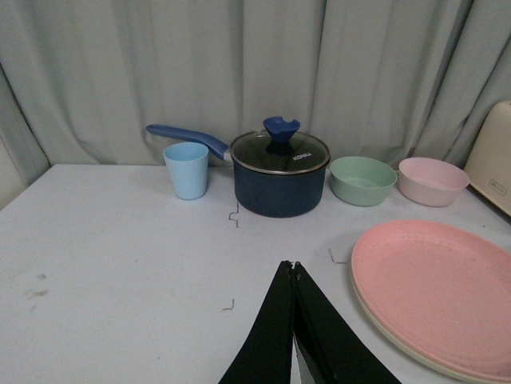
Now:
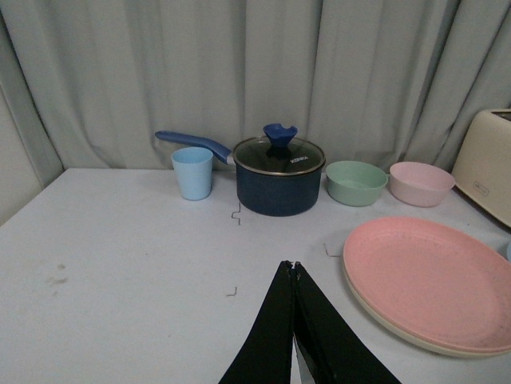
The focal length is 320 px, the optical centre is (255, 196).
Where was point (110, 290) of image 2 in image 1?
[95, 302]
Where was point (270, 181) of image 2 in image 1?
[270, 180]
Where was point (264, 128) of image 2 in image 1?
[264, 122]
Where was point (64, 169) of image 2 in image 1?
[50, 165]
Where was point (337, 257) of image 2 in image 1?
[344, 264]
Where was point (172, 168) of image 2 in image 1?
[164, 165]
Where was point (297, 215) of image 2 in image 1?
[300, 216]
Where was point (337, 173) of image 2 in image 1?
[342, 169]
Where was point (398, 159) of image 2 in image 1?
[408, 154]
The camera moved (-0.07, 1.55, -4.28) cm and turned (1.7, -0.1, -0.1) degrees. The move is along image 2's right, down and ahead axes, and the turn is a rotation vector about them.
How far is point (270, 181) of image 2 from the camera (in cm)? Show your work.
In image 1: (270, 180)
Lens distortion: small
Corrected for the turn = (270, 180) rotated by (-1.7, 0.1, 0.1) degrees = (271, 190)
Parallax in y = 190 − 181 = 9 px, too small to triangulate
Depth ≈ 52.6 cm
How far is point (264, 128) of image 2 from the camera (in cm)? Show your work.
In image 1: (264, 122)
Lens distortion: small
Corrected for the turn = (264, 122) rotated by (-1.7, 0.1, 0.1) degrees = (265, 132)
Parallax in y = 132 − 128 = 4 px, too small to triangulate
Depth ≈ 55.7 cm
